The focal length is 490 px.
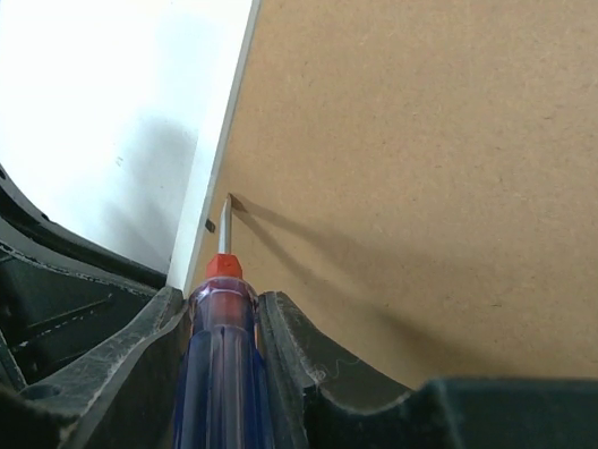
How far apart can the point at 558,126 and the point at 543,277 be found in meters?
0.040

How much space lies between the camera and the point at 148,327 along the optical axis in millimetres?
105

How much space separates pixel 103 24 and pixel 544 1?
272 millimetres

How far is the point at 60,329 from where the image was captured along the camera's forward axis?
212mm

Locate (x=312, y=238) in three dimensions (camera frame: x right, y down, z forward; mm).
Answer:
(4, 6, 196)

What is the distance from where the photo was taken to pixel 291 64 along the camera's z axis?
20.5cm

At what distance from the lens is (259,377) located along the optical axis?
0.114 meters

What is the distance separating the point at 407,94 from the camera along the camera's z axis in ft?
0.553

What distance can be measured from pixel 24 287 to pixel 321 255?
5.08 inches

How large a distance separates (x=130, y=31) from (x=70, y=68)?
0.301ft

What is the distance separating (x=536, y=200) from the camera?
14.1 cm

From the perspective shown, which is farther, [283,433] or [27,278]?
[27,278]

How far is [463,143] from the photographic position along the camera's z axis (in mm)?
155

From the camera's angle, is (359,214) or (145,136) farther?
(145,136)

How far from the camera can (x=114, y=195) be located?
0.310m

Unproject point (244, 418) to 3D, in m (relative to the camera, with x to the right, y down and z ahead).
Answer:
(-0.012, 0.040, 0.100)

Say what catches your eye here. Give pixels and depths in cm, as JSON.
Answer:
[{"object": "red-and-blue screwdriver", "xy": [221, 399], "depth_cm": 10.3}]

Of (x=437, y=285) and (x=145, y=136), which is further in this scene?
(x=145, y=136)
